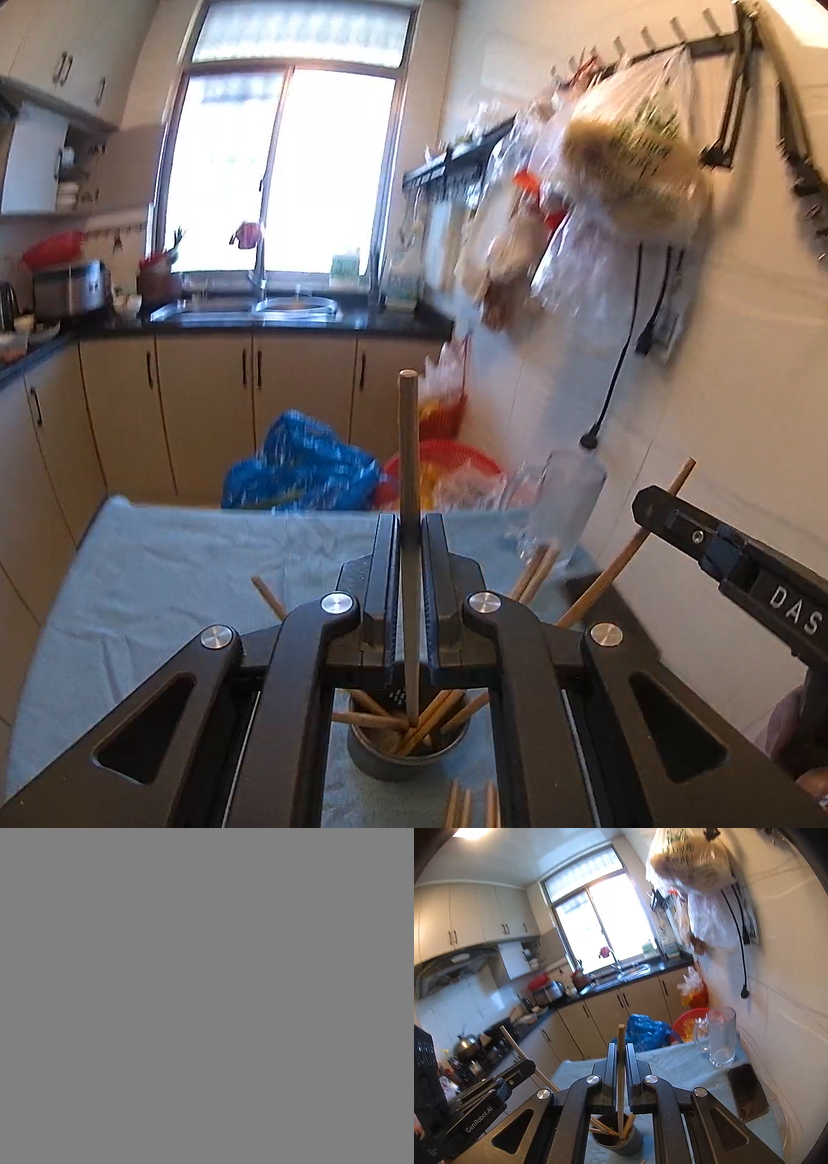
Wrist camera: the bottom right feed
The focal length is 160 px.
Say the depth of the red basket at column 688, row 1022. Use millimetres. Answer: 851
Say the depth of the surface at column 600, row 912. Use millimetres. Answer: 1732
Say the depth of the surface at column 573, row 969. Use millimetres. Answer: 2032
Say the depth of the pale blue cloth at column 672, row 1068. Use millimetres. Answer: 430
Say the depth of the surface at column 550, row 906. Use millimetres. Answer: 1742
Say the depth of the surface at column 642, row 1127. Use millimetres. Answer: 289
